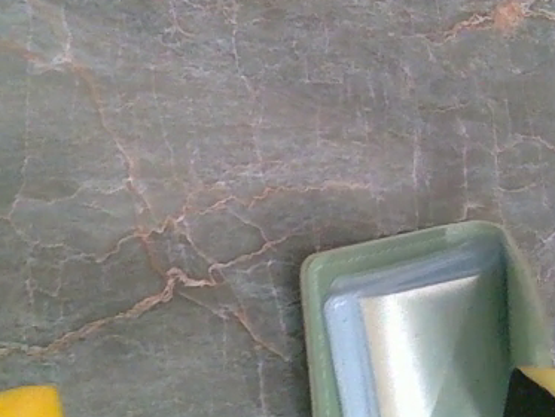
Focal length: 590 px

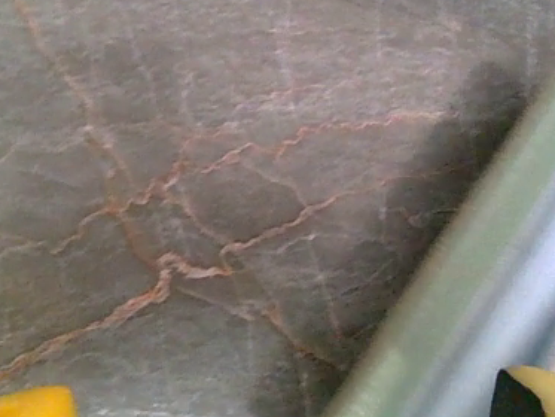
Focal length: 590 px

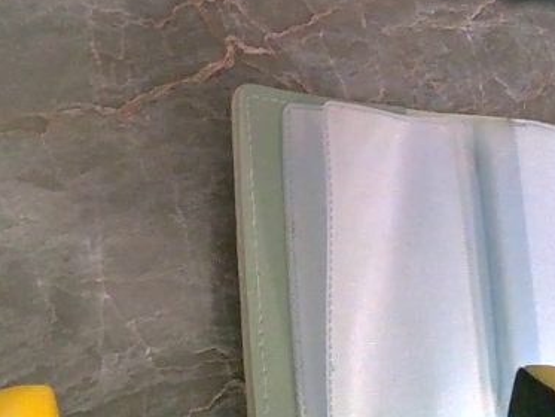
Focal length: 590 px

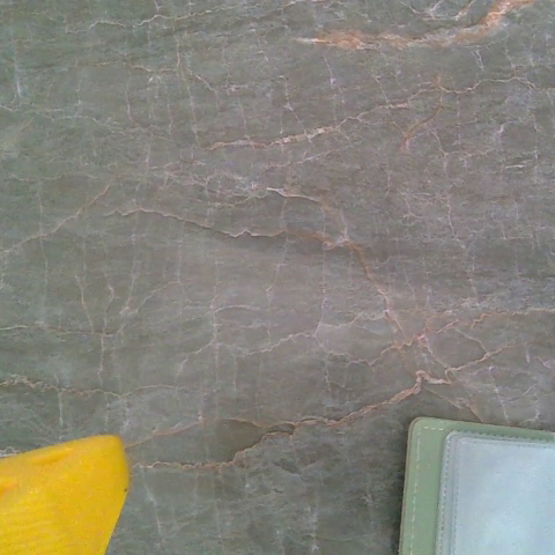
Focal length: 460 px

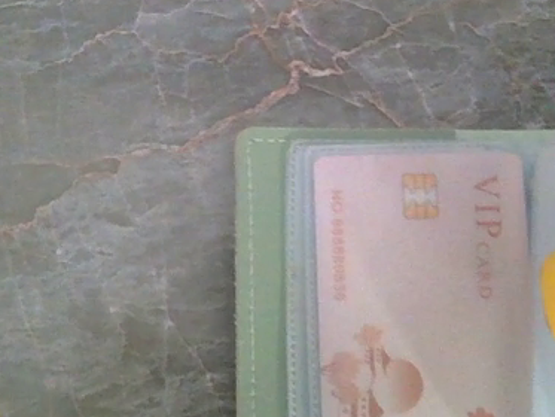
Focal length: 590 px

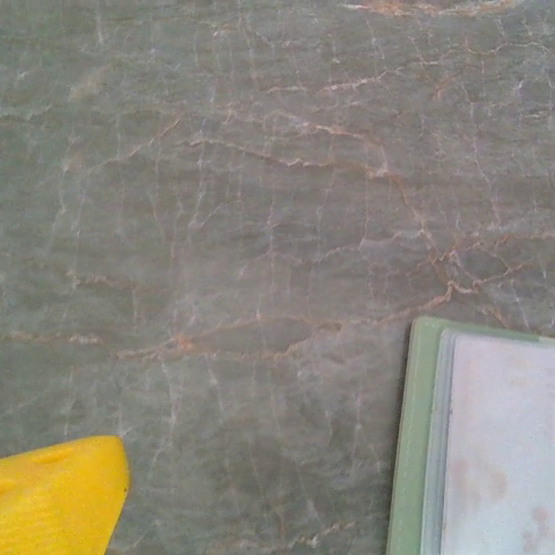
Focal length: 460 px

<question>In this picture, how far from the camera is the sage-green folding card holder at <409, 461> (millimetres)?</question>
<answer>187 millimetres</answer>
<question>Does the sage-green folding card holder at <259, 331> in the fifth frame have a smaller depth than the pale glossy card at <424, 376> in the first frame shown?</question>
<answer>yes</answer>
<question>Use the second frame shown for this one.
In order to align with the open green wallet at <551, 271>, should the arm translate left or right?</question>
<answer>right</answer>
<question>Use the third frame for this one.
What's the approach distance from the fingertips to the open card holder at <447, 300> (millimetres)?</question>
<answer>69 millimetres</answer>
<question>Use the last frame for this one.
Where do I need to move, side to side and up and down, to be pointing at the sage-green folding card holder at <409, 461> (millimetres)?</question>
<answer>right by 25 millimetres, down by 77 millimetres</answer>
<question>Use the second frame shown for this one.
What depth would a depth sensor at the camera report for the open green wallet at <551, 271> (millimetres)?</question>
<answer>120 millimetres</answer>
